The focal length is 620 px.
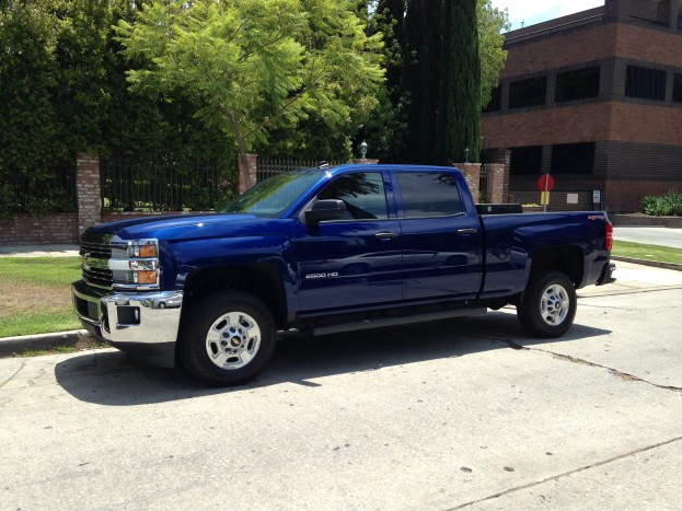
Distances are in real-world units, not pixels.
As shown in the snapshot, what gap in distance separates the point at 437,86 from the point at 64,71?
1476 centimetres

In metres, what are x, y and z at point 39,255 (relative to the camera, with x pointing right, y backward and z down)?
(-6.78, -13.88, 0.00)

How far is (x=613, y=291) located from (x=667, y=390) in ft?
21.8

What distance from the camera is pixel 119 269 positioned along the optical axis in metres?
5.13

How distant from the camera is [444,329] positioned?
7.95 metres

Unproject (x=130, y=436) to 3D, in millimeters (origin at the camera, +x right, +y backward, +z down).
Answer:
(-1472, -4319, 1265)

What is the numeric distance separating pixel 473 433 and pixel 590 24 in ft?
108

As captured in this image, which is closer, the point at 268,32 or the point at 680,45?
the point at 268,32

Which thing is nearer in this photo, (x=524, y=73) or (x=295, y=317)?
(x=295, y=317)

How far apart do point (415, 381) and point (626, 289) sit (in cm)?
797

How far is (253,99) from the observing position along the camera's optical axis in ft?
42.7

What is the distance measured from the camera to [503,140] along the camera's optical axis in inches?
1485

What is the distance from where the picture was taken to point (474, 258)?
21.9ft

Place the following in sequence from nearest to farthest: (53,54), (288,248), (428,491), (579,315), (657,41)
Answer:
(428,491) → (288,248) → (579,315) → (53,54) → (657,41)

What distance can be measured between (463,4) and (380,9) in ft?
14.9

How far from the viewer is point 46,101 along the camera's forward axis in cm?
1546

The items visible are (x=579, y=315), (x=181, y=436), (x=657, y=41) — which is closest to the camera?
(x=181, y=436)

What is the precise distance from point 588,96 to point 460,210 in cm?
2922

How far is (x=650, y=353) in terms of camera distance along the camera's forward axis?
6733mm

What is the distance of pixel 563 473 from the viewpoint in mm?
3767

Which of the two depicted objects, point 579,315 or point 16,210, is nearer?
point 579,315

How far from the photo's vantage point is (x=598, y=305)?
1011 cm

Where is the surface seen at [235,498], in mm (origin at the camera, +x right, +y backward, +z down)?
(-583, -3419, 1347)
